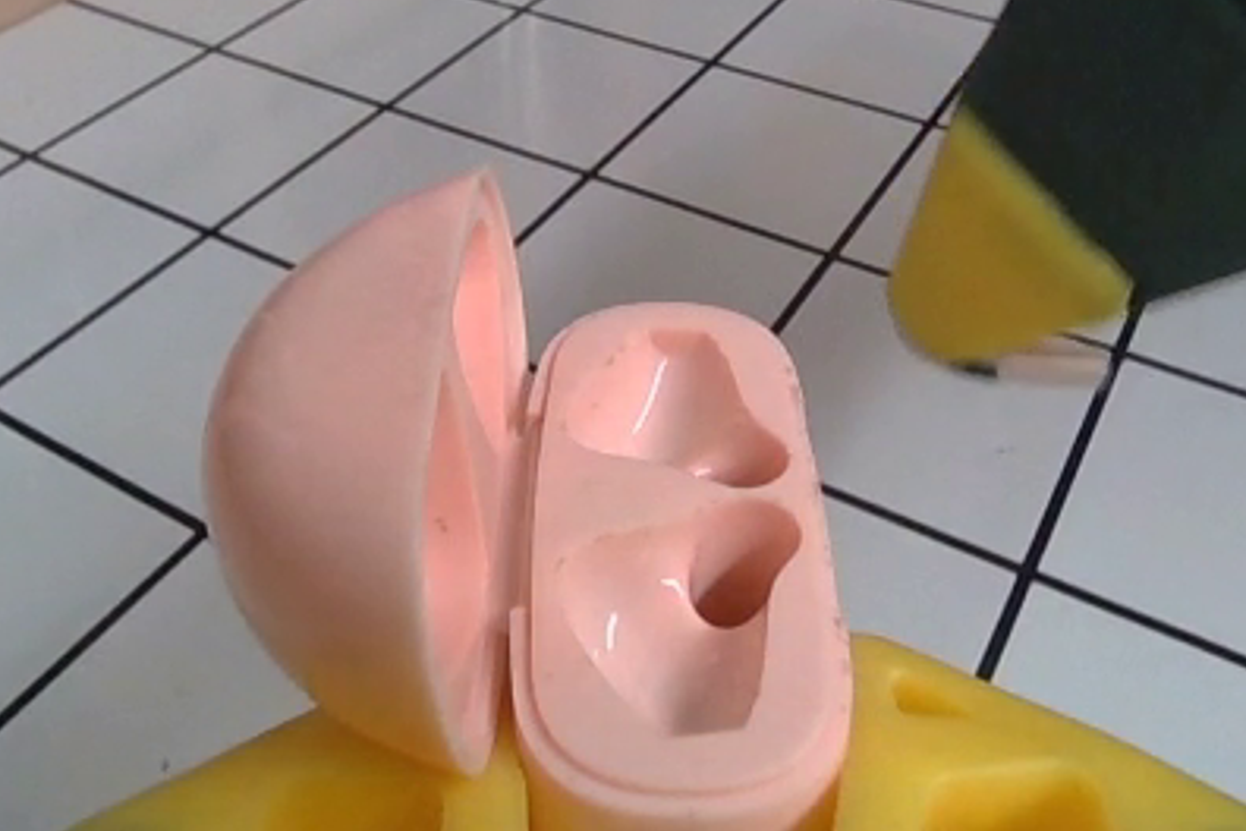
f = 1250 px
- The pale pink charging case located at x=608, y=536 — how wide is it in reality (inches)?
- 1.7 in
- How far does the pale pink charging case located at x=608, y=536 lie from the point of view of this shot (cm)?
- 7.9 cm
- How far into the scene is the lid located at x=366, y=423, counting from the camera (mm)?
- 67 mm
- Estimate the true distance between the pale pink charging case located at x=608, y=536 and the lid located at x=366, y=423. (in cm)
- 2.0 cm
